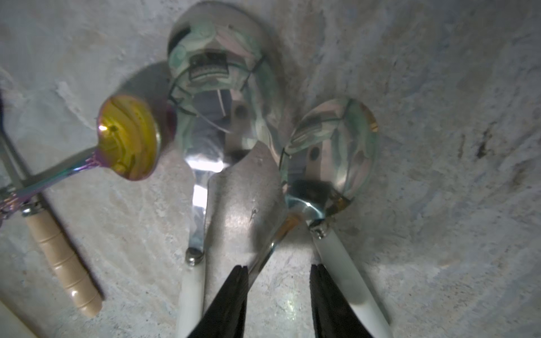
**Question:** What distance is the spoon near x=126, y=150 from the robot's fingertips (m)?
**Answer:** around 0.087 m

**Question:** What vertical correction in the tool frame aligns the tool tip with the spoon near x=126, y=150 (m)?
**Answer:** up by 0.057 m

